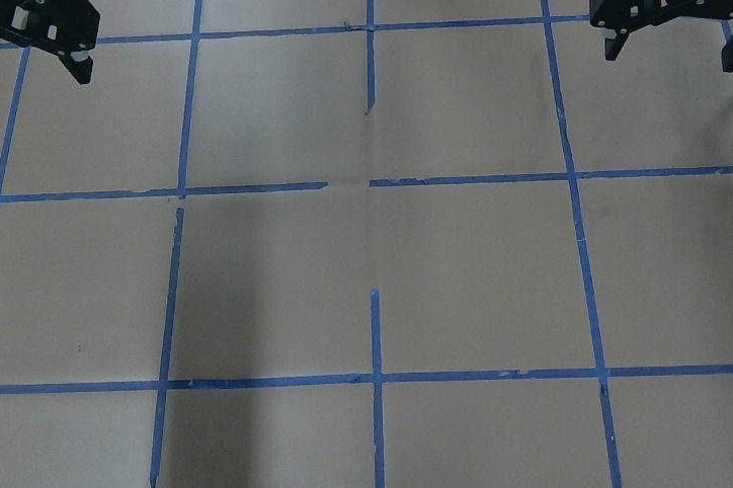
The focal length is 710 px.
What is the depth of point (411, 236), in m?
0.854
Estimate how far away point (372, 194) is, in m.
0.874
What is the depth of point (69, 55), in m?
0.493
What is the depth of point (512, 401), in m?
0.769
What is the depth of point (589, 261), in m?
0.830
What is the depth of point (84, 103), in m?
0.957
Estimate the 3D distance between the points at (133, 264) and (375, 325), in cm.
30.5
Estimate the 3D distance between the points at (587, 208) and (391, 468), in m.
0.382
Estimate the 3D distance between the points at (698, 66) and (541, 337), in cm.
42.7
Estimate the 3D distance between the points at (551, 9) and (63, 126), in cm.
68.2
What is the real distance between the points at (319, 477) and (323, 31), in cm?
57.6
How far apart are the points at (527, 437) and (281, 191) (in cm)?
40.3
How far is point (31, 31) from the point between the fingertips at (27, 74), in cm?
7.8
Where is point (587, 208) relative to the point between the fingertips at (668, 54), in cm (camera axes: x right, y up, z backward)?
3.0, -12.9, -29.1
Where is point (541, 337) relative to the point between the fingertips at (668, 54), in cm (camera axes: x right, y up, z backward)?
-4.3, -27.3, -22.9
